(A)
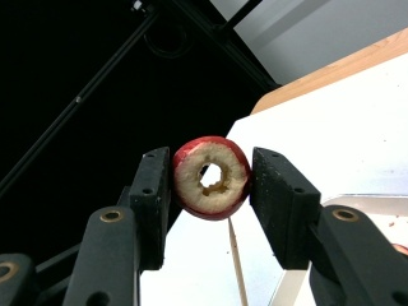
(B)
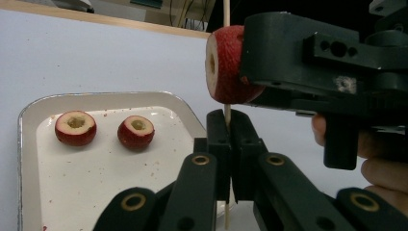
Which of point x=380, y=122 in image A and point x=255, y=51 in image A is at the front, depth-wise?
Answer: Point x=380, y=122 in image A
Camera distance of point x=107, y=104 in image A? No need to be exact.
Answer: Approximately 4 feet
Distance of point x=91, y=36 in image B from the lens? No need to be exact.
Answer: Approximately 1 foot
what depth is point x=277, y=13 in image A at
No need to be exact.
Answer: Approximately 5 feet
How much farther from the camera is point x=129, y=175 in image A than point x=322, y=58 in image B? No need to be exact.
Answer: 4 feet
